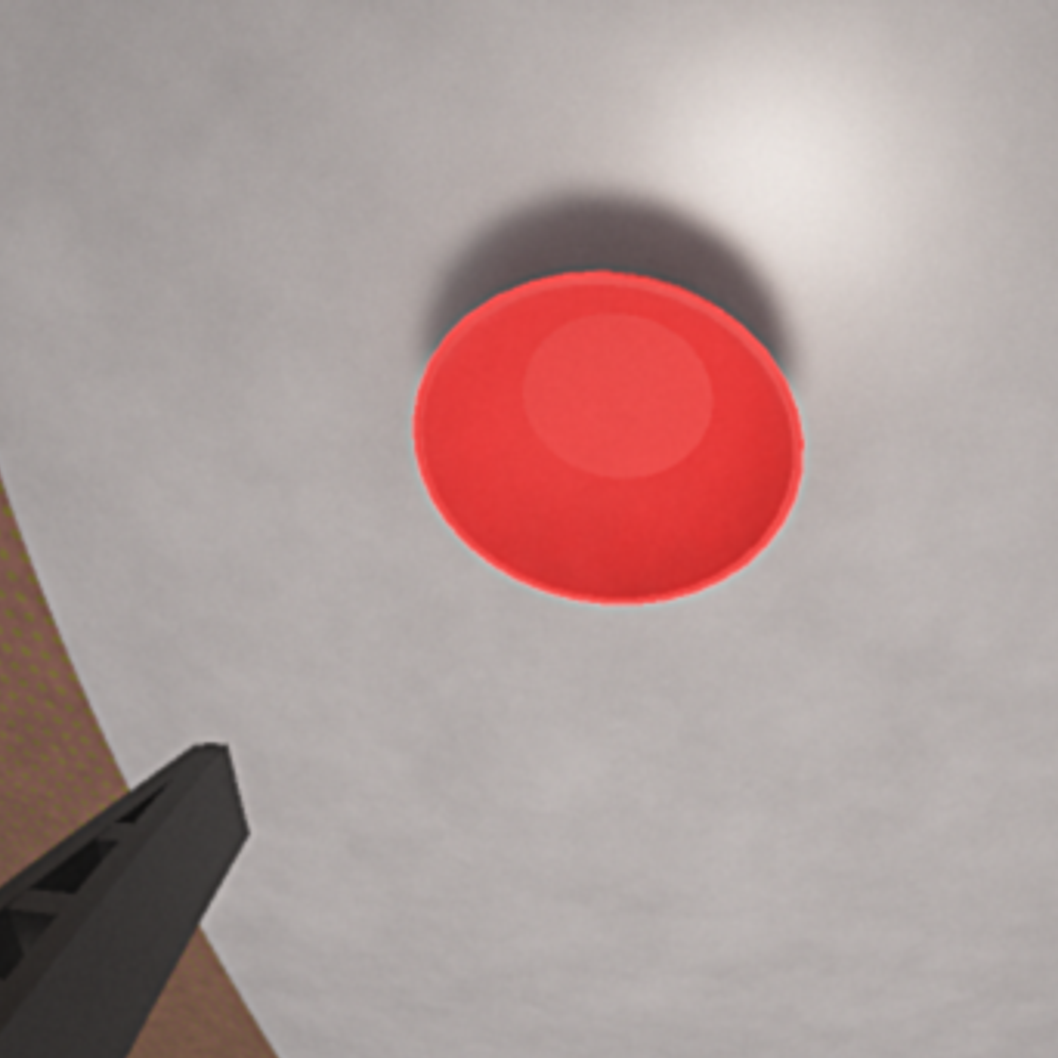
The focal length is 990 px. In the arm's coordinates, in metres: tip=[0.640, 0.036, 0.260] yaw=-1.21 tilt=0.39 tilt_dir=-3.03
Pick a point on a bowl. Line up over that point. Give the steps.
Bowl: pixel (607, 437)
Spot straight below the gripper: (715, 163)
Offset right in the picture ≈ -0.037 m
Offset up in the picture ≈ -0.093 m
Picture right, in the arm's axes = (cos(yaw), sin(yaw)) = (cos(-1.21), sin(-1.21)) = (0.353, -0.936)
Picture up, in the arm's axes = (-sin(yaw), cos(yaw)) = (0.936, 0.353)
Move = offset right × picture right + offset up × picture up = -0.037 × (0.353, -0.936) + (-0.093) × (0.936, 0.353) = (-0.100, 0.002) m
Goal = tip + move = (0.640, 0.036) + (-0.100, 0.002) = (0.540, 0.038) m
Distance to move = √((-0.100)² + 0.002²) = 0.100 m
Lined up to begin with (within 0.02 m)? 0.100 ≥ 0.02, so no
